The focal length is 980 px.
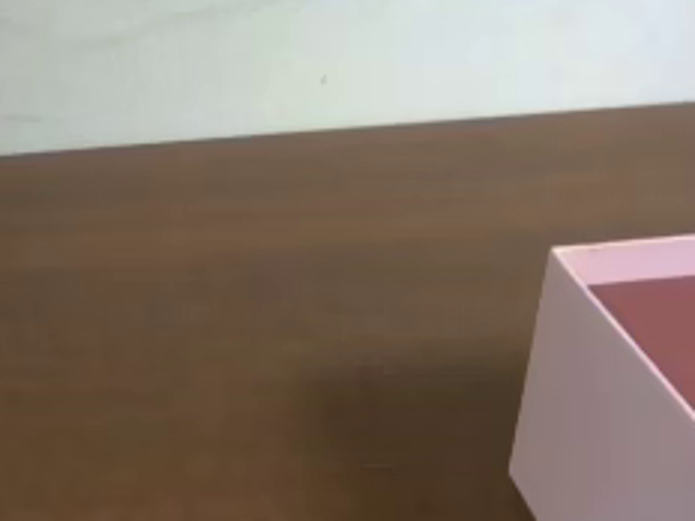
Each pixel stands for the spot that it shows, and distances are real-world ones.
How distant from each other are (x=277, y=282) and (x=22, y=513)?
18.4 centimetres

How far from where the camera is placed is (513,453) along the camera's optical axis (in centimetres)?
36.4

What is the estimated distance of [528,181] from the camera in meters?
0.58

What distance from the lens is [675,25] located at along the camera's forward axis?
0.66m

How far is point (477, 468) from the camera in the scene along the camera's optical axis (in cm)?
37.2

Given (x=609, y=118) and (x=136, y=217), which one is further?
(x=609, y=118)

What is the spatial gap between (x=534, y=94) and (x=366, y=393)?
319mm

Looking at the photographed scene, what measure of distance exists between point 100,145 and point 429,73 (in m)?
0.21

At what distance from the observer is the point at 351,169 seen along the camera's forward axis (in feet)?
1.92

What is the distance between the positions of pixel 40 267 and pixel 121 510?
0.588 ft

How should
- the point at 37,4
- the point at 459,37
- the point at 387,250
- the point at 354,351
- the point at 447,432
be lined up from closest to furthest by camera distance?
1. the point at 447,432
2. the point at 354,351
3. the point at 387,250
4. the point at 37,4
5. the point at 459,37

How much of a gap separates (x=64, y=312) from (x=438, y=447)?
0.590 ft

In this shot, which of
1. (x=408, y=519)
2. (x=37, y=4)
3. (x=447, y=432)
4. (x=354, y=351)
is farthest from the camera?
(x=37, y=4)

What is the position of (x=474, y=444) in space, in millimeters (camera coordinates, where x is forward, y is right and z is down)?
(383, 45, 69)

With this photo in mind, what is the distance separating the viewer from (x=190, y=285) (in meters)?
0.47

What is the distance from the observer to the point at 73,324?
433 mm

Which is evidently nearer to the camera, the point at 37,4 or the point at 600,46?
the point at 37,4

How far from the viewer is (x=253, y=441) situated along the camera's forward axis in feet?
1.23

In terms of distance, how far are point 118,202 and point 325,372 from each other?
0.19 metres

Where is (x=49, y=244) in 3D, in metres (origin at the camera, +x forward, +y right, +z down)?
(0.496, -0.156, -0.009)

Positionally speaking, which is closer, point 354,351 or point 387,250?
point 354,351

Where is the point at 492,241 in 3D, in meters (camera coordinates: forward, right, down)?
(0.521, 0.069, -0.010)

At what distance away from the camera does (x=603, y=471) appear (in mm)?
300
